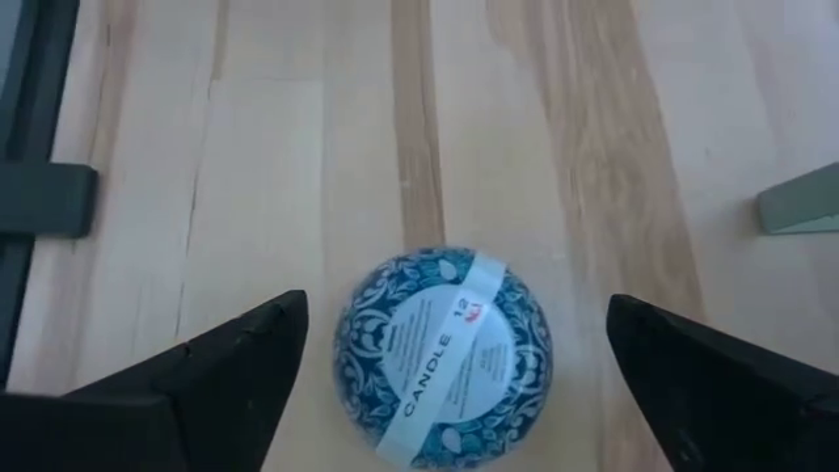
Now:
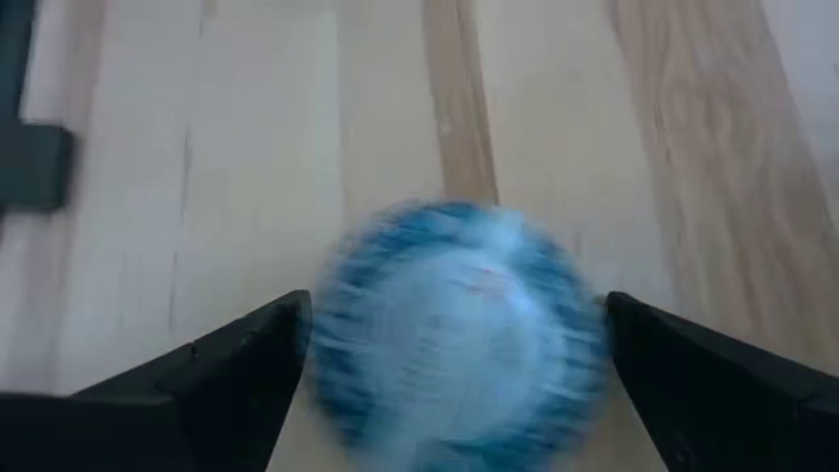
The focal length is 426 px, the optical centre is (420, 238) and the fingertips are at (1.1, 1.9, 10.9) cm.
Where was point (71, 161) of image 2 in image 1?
[95, 196]
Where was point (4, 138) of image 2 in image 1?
[40, 176]
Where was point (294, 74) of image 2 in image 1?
[285, 134]
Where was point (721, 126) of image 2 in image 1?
[620, 190]
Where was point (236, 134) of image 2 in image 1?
[236, 181]
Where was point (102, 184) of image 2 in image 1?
[122, 217]
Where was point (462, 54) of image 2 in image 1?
[423, 124]
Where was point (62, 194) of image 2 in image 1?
[87, 224]
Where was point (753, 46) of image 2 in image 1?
[647, 126]
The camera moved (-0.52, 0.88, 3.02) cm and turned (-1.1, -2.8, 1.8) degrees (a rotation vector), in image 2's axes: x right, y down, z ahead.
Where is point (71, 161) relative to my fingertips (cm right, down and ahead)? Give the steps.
In image 1: (95, 196)
Lens distortion: small
With the camera's turn undone = (95, 196) rotated by (1.1, 2.8, -1.8) degrees = (125, 199)
Disparity in x = 125 - 71 = 54 px
Pixels from centre = 125 - 420 = -295 px
Depth = (focal length × move right - pixels from centre × move ahead) / disparity = (426 × (-0.52) - (-295) × 3.02) / 54 = (-221.52 - (-890.9)) / 54 = 669.38 / 54 = 12.4 cm
Right of the camera ≈ -10.3 cm
Down from the camera ≈ -2.3 cm
From the fingertips = (right, down, depth) - fingertips = (-10.3, -2.3, 12.4) - (1.1, 1.9, 10.9) = (-11.4, -4.2, 1.5) cm
Between the fingers? no
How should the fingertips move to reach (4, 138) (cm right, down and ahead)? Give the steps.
In image 1: (40, 176)
Lens distortion: small
With the camera's turn undone = (40, 176) rotated by (1.1, 2.8, -1.8) degrees = (73, 182)
Disparity in x = 73 - 4 = 69 px
Pixels from centre = 73 - 420 = -347 px
Depth = (focal length × move right - pixels from centre × move ahead) / disparity = (426 × (-0.52) - (-347) × 3.02) / 69 = (-221.52 - (-1047.94)) / 69 = 826.42 / 69 = 12.0 cm
Right of the camera = (x - centre x) × depth / focal length = (4 - 420) × 12.0 / 426 = -11.7 cm
Down from the camera = (y - centre y) × depth / focal length = (138 - 238) × 12.0 / 426 = -2.8 cm
From the fingertips = (right, down, depth) - fingertips = (-11.7, -2.8, 12.0) - (1.1, 1.9, 10.9) = (-12.8, -4.7, 1.1) cm
Between the fingers? no
